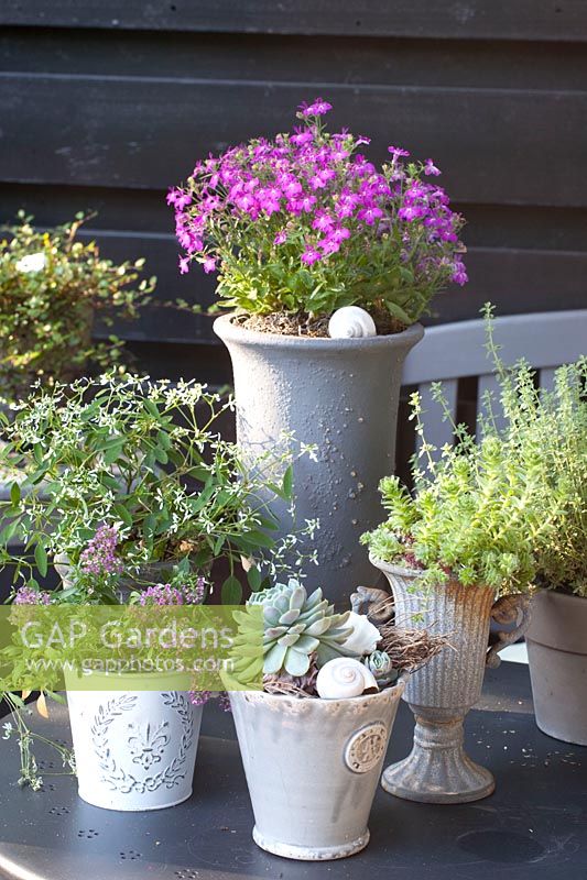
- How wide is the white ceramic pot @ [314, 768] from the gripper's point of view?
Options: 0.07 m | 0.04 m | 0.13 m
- 0.13 m
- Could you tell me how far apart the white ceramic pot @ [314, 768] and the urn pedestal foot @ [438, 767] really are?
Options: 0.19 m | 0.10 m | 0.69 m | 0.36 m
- 0.19 m
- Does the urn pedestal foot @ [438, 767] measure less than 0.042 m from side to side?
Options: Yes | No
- No
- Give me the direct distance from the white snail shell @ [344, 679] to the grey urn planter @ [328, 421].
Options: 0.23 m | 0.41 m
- 0.41 m
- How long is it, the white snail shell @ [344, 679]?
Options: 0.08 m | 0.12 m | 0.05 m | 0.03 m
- 0.05 m
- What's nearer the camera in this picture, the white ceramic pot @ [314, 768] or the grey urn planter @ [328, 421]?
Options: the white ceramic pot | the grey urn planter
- the white ceramic pot
